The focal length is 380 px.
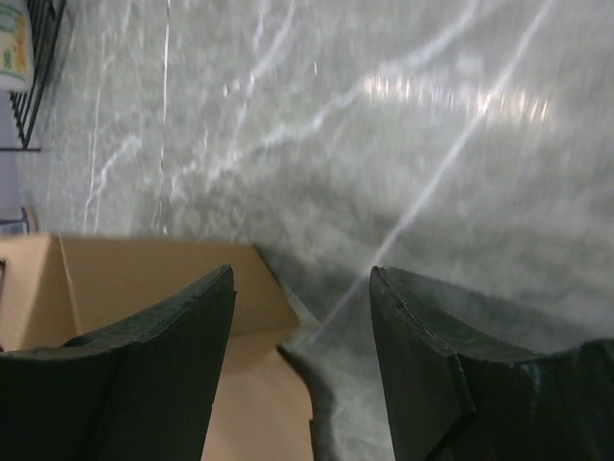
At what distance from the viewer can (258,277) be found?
0.631 feet

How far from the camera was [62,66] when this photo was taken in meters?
0.384

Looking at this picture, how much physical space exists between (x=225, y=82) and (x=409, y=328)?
0.557 ft

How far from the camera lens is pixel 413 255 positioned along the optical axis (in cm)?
14.1

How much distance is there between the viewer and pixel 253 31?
7.20 inches

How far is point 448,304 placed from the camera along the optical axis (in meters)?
0.134

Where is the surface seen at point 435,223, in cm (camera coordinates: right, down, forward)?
(4.3, -0.2, 13.3)

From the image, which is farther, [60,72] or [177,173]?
[60,72]

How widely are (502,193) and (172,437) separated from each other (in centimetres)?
11.3

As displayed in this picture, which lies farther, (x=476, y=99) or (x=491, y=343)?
(x=476, y=99)

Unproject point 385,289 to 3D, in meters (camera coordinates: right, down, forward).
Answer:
(0.022, 0.019, 0.118)

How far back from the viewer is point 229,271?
0.456 feet

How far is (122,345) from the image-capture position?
70 millimetres

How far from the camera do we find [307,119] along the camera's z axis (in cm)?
16.7

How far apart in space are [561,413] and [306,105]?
0.494 ft

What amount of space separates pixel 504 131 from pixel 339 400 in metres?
0.137

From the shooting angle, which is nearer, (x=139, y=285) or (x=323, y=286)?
(x=139, y=285)

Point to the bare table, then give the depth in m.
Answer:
[384, 144], 0.143 m
